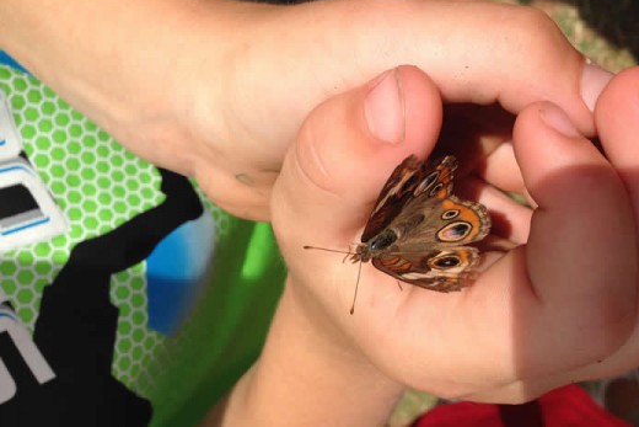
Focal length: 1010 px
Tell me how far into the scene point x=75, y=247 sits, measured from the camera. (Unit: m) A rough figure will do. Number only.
0.37
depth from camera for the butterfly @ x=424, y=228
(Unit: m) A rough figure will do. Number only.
0.30
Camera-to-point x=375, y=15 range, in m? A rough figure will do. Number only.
0.30
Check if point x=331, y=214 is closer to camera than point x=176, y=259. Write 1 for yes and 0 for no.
1
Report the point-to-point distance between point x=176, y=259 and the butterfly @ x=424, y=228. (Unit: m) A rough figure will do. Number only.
0.13
